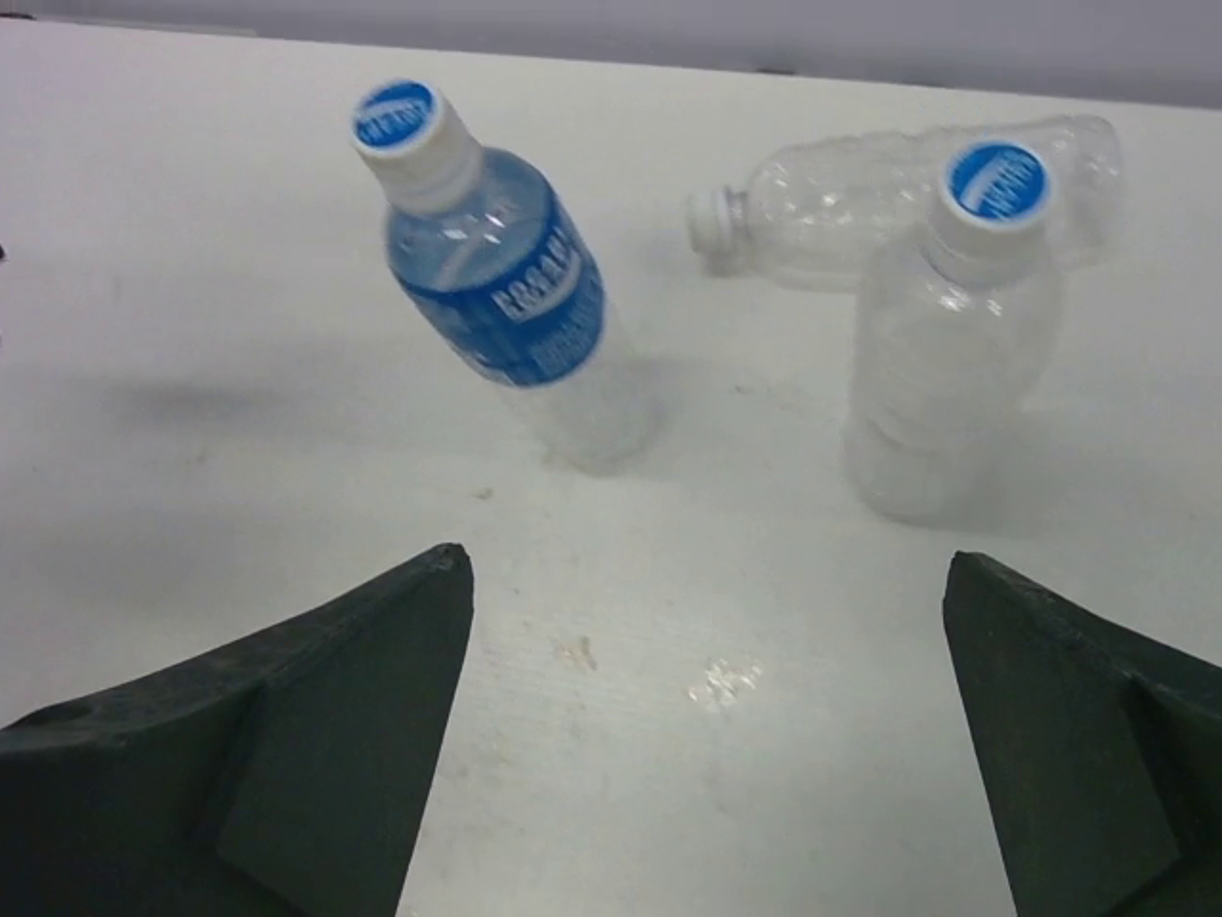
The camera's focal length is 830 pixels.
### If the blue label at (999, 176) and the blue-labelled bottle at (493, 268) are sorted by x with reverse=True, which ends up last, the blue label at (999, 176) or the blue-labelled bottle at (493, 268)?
The blue-labelled bottle.

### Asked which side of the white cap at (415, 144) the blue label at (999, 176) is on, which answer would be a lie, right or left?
Left.

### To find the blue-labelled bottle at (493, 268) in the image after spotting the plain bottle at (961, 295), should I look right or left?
Left.

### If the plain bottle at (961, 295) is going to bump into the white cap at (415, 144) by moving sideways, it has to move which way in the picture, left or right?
Left.

